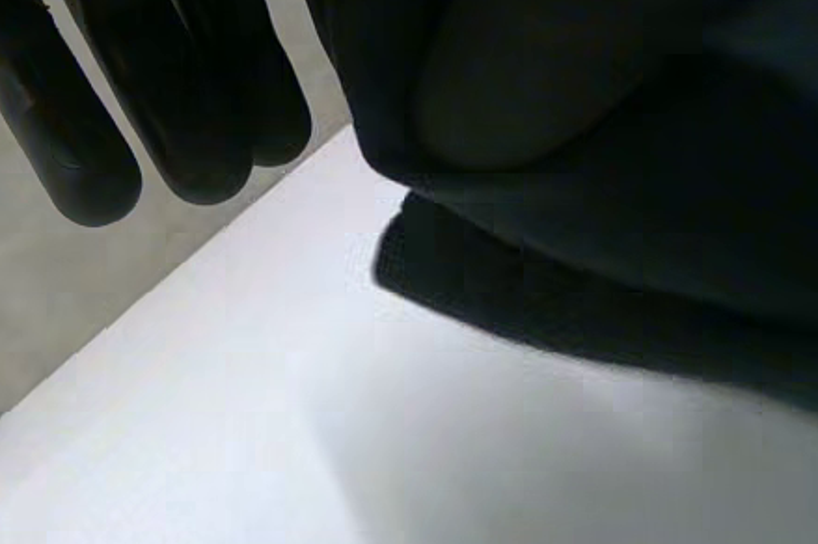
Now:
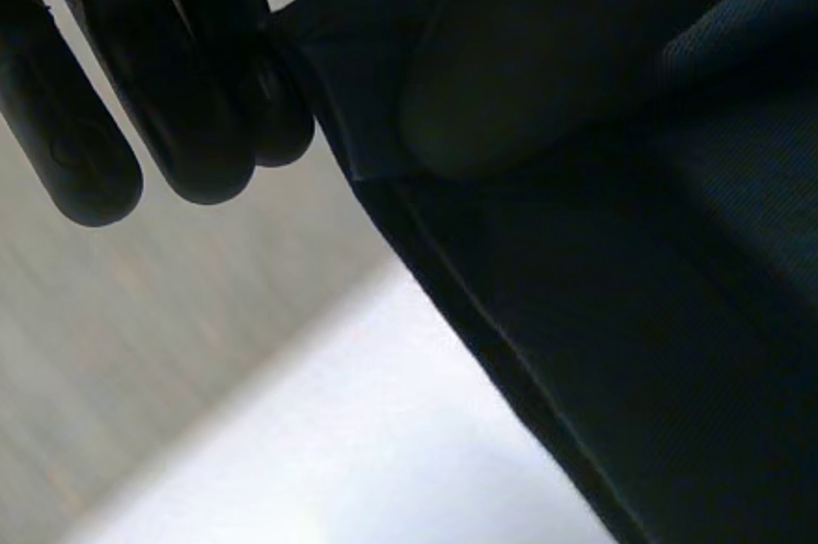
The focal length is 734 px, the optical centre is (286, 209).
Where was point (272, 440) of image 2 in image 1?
[176, 309]
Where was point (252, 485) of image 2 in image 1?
[154, 346]
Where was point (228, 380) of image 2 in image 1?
[146, 258]
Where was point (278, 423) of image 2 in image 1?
[183, 295]
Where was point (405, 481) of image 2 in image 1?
[264, 337]
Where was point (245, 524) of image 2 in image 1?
[142, 378]
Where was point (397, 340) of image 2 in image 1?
[288, 220]
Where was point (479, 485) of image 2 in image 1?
[317, 338]
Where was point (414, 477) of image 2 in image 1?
[272, 334]
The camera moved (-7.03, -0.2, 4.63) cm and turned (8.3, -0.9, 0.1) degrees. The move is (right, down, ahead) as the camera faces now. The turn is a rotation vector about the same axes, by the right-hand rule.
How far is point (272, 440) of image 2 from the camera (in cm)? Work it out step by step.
In image 1: (176, 309)
Lens distortion: small
With the camera's turn undone = (176, 309) rotated by (-8.3, 0.9, -0.1) degrees = (185, 420)
Shift in x = 185 - 272 = -87 px
Pixels from centre = 185 - 286 = -101 px
Depth = (focal length * move right - pixels from centre * move ahead) / shift = (734 * (-7.03) - (-101) * 4.63) / (-87) = (-5160.02 - (-467.63)) / (-87) = -4692.39 / (-87) = 53.9 cm
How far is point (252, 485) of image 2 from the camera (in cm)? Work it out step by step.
In image 1: (154, 346)
Lens distortion: small
With the camera's turn undone = (154, 346) rotated by (-8.3, 0.9, -0.1) degrees = (161, 460)
Shift in x = 161 - 252 = -91 px
Pixels from centre = 161 - 286 = -125 px
Depth = (focal length * move right - pixels from centre * move ahead) / shift = (734 * (-7.03) - (-125) * 4.63) / (-91) = (-5160.02 - (-578.75)) / (-91) = -4581.27 / (-91) = 50.3 cm
